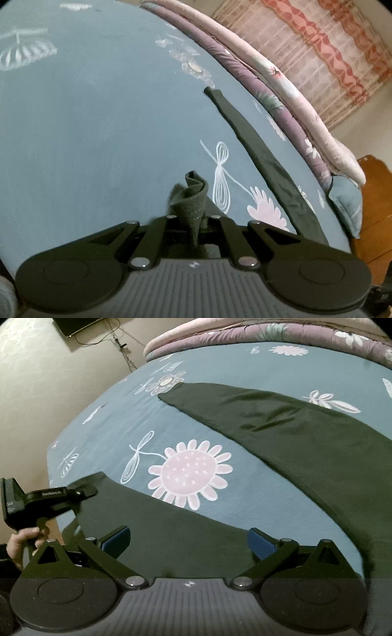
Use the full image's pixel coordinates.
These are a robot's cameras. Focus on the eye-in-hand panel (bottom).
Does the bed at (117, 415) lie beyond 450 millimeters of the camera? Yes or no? yes
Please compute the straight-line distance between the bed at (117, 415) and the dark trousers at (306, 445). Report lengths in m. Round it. ~0.57 meters
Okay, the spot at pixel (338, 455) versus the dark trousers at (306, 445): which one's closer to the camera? the spot at pixel (338, 455)
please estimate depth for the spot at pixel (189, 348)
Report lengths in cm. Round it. ~85 centimeters
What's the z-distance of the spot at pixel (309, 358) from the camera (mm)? ~363 millimeters
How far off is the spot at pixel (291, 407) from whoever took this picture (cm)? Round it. ~26 centimeters
